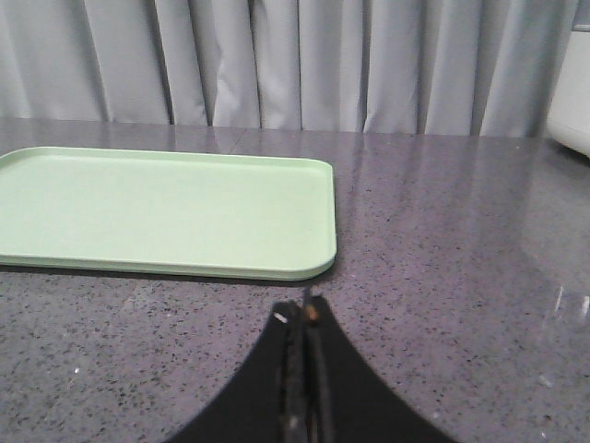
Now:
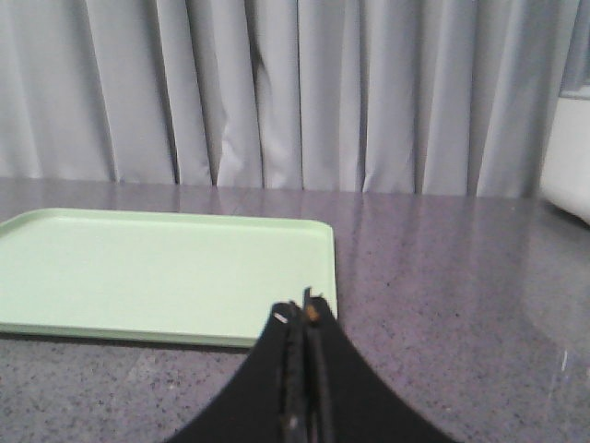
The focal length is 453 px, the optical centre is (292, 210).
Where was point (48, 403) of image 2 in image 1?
[43, 331]
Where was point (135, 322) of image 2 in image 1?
[131, 255]
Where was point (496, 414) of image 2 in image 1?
[495, 340]
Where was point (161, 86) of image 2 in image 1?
[152, 19]
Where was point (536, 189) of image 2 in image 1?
[542, 129]
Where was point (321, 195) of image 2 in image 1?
[320, 135]
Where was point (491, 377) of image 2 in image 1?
[491, 306]
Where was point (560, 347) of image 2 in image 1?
[561, 278]
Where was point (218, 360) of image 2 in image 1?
[215, 290]
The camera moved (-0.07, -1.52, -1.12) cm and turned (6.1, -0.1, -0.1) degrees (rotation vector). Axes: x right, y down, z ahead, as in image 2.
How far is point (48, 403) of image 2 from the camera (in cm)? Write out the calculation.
Match in image 1: (43, 331)
Lens distortion: small
Without the rotation = (43, 331) rotated by (-6.1, 0.1, 0.1) degrees = (35, 384)
Parallax in y = 384 - 403 = -19 px
Pixels from centre = 384 - 210 = 174 px
Depth = (focal length * move down - pixels from centre * move ahead) / parallax = (453 * (-1.52) - 174 * (-1.12)) / (-19) = (-688.56 - (-194.88)) / (-19) = -493.68 / (-19) = 26.0 cm
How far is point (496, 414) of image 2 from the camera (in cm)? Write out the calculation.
Match in image 1: (495, 340)
Lens distortion: small
Without the rotation = (495, 340) rotated by (-6.1, 0.1, 0.1) degrees = (503, 395)
Parallax in y = 395 - 414 = -19 px
Pixels from centre = 395 - 210 = 185 px
Depth = (focal length * move down - pixels from centre * move ahead) / parallax = (453 * (-1.52) - 185 * (-1.12)) / (-19) = (-688.56 - (-207.2)) / (-19) = -481.36 / (-19) = 25.3 cm
